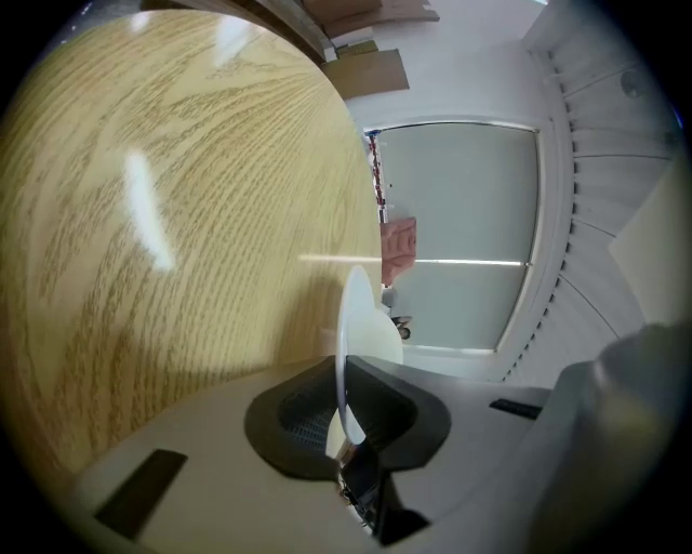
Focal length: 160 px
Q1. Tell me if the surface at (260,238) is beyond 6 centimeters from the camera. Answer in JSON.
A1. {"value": true}

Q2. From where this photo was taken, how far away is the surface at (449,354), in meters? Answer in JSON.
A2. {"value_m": 2.365}

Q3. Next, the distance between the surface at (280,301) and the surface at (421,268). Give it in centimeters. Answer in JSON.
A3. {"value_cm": 220.7}

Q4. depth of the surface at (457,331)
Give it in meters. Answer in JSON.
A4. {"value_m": 2.217}

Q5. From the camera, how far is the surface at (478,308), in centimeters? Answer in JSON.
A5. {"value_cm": 195.1}

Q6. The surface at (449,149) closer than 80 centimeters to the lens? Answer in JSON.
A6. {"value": false}

